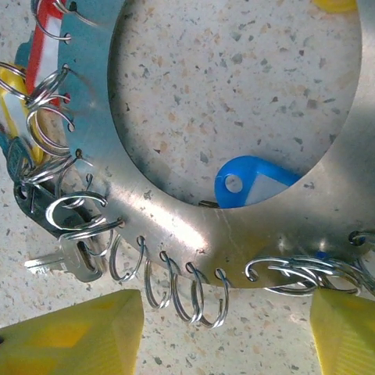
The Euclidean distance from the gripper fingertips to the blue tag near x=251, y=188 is 3.7 centimeters.
